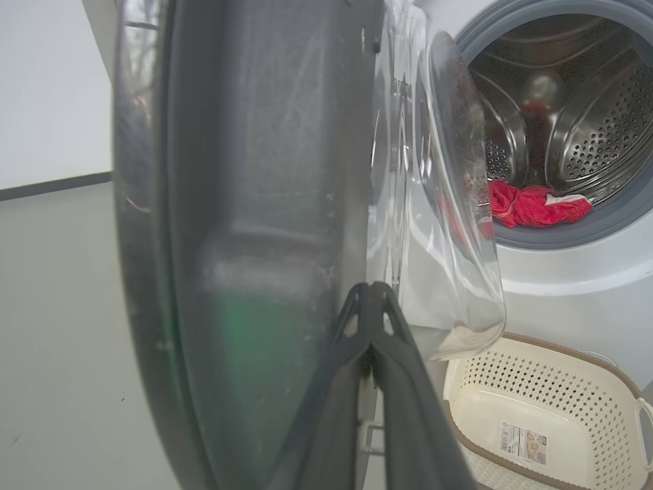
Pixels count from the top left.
Q: Which is more close to camera, the spot at <73, 180> or the spot at <591, 339>? Reply in plain English.
A: The closer one is the spot at <591, 339>.
Q: Compute the depth of the spot at <605, 405> in camera coordinates. Roughly is fine. Reply in plain English.
A: Depth: 494 millimeters.
Q: which of the spot at <104, 100> and the spot at <543, 111> does the camera see from farther away
Reply in plain English.
A: I think the spot at <104, 100>.
Q: Going by depth from the camera, is the spot at <77, 151> the nearer one relative to the spot at <588, 292>? True or false?
A: False
